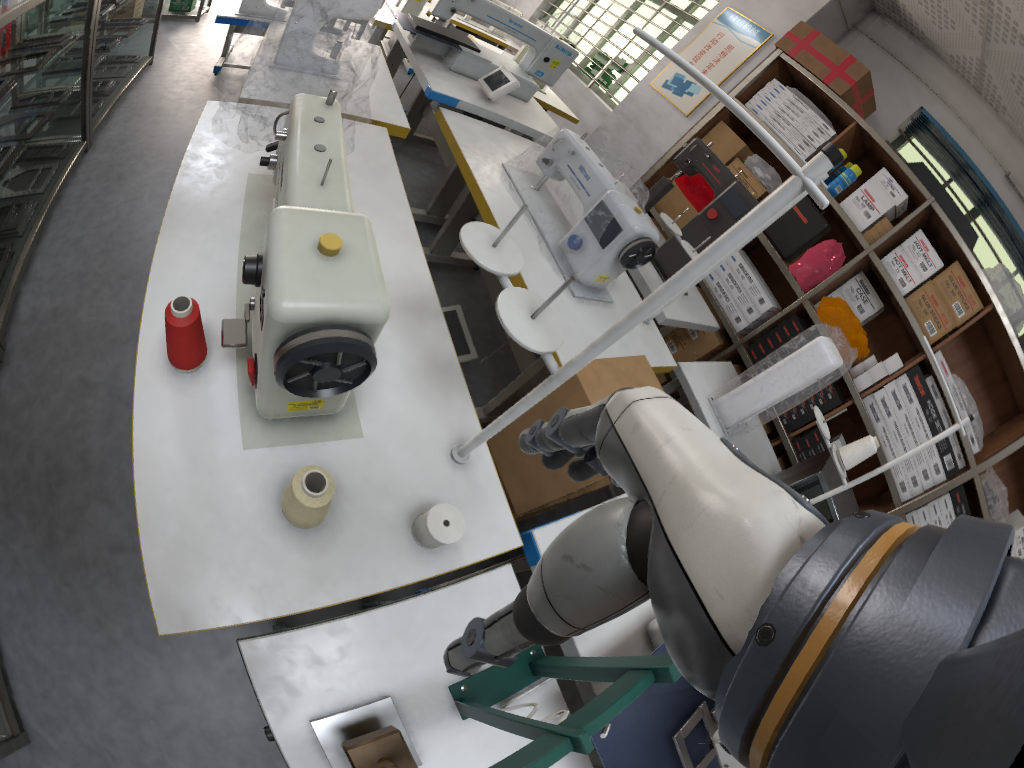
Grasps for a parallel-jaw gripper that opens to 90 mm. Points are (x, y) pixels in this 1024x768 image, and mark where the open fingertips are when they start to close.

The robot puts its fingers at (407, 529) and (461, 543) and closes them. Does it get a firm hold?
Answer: Yes

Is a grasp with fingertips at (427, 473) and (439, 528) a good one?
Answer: No

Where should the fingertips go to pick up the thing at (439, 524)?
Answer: [[425, 503], [449, 552]]

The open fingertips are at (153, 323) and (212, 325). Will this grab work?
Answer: Yes

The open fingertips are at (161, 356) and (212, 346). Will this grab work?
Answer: No

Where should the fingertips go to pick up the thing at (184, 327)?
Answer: [[159, 329], [208, 319]]

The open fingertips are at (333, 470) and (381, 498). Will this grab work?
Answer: No

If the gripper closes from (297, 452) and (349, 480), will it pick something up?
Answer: No

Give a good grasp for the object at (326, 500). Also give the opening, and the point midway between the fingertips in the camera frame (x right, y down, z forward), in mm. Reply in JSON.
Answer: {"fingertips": [[283, 477], [337, 507]], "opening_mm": 69, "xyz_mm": [-225, 122, 409]}

